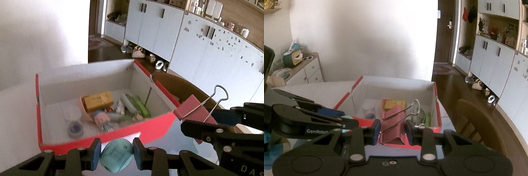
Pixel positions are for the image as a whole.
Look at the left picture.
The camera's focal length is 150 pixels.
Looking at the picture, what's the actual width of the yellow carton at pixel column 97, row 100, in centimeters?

4.0 cm.

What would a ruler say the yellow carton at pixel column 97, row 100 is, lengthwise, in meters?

0.073 m.

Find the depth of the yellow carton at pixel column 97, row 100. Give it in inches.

14.4 in.

